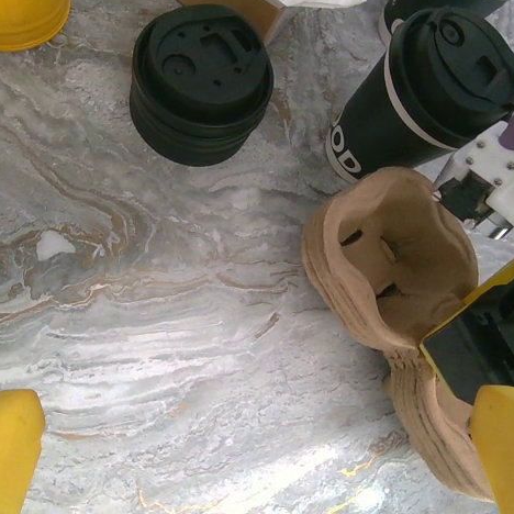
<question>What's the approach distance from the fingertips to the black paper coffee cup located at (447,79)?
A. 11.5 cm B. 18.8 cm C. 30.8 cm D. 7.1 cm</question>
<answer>B. 18.8 cm</answer>
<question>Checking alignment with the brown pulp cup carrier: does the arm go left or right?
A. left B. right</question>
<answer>B. right</answer>
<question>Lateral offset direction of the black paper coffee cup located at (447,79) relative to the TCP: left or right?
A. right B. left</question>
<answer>A. right</answer>
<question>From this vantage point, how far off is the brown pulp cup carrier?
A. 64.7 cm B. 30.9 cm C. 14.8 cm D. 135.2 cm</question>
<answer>B. 30.9 cm</answer>
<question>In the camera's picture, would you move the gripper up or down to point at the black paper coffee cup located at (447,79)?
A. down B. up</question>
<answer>B. up</answer>
